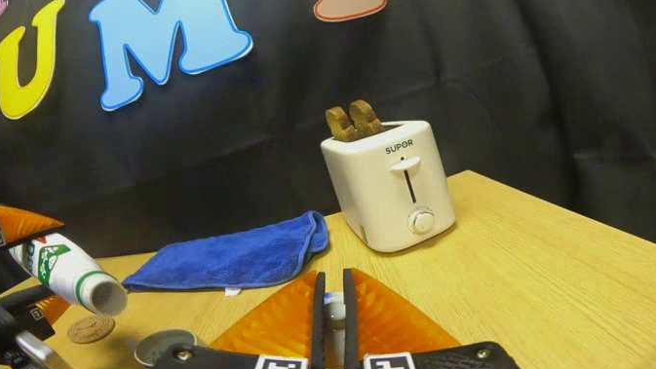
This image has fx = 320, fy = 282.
Input: I want to know how far point (324, 226) is from the camera. (in centimetres)
Output: 51.4
Input: In this photo, does point (230, 359) lie less than 3.8 centimeters from the point the shot was taken from? Yes or no?
Output: no
Input: If I'm looking through this camera, how far away is point (386, 39), in centimetres?
Output: 57.6
Input: I'm trying to tell which is farther from the camera, point (512, 291) or point (96, 176).
Output: point (96, 176)
Input: If you stretched a string from point (386, 39) straight to point (96, 176), how long would it be, in centimetres?
Output: 73.9
Input: Say the depth of point (409, 284). (in centimetres)
Output: 31.0
Input: I want to know how far point (100, 2) is from the camera. (in centimetres)
Output: 47.5
Input: Measure the straight-line distance from point (230, 359) to point (409, 284). (in centimetres)
Output: 27.2
